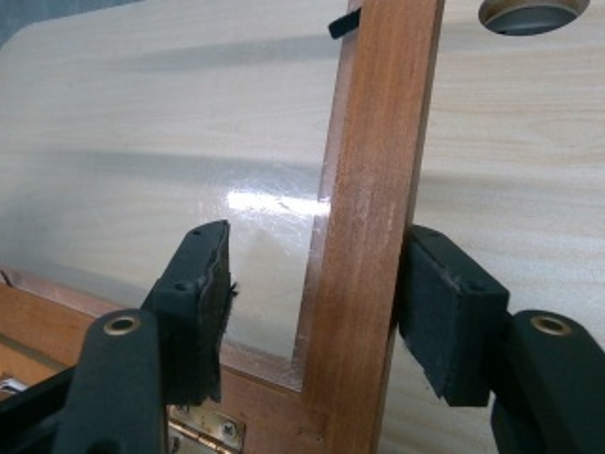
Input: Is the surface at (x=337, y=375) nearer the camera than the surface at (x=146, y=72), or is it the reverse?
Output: the surface at (x=337, y=375)
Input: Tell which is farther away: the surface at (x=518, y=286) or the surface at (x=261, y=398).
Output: the surface at (x=518, y=286)
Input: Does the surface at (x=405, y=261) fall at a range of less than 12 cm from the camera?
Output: yes
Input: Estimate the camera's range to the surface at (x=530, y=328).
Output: approximately 6.7 cm
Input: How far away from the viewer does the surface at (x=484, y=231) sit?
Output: approximately 16.6 cm
